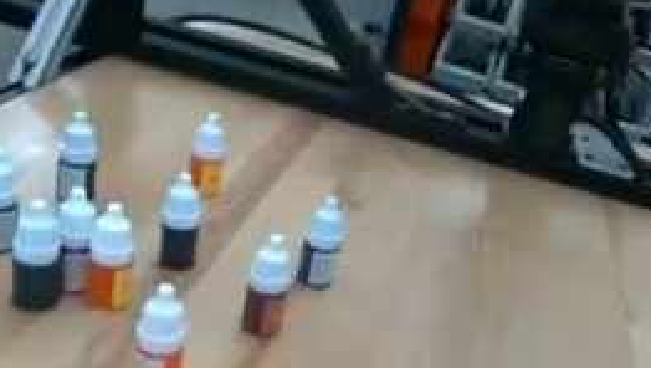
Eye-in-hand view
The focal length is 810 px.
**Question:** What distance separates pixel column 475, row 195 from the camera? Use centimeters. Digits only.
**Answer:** 60.1

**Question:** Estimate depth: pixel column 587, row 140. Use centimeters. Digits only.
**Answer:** 68.0

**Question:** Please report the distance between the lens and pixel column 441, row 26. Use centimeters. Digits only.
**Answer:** 248.4

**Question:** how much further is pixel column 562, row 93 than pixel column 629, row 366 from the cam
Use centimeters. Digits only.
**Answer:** 22.2

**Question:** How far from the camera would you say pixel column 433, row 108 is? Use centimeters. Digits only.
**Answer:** 68.9

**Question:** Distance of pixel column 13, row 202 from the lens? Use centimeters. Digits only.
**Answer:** 40.7

